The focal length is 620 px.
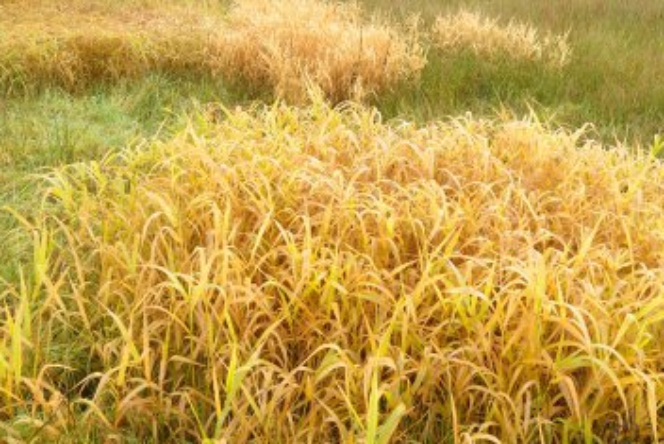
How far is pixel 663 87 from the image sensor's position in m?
4.63

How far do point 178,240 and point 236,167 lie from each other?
0.40 meters

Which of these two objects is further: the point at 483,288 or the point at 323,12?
the point at 323,12

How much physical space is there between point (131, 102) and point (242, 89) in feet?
2.70

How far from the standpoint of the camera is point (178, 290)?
170 cm

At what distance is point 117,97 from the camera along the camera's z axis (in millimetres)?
4421

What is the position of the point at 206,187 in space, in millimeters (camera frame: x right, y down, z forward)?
(-443, -128, 2164)

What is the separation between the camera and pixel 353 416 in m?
1.41

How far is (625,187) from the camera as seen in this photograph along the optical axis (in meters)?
2.59

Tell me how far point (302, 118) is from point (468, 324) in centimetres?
187

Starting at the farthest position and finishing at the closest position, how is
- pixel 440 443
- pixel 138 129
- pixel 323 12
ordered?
pixel 323 12, pixel 138 129, pixel 440 443

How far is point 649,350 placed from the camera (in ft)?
5.29

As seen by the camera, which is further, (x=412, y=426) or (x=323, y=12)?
(x=323, y=12)

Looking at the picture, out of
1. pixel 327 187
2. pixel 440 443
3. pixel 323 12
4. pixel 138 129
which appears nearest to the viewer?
pixel 440 443

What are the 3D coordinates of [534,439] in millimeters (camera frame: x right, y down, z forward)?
(454, 475, 1579)

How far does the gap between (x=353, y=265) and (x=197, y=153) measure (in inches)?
35.4

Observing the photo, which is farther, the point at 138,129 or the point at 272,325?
the point at 138,129

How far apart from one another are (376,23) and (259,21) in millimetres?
1643

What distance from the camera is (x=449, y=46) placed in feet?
18.2

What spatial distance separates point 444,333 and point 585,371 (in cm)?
35

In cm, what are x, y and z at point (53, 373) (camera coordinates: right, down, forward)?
(-80, 42, 183)

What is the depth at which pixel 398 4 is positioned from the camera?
27.3 feet

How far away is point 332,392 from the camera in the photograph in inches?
60.6
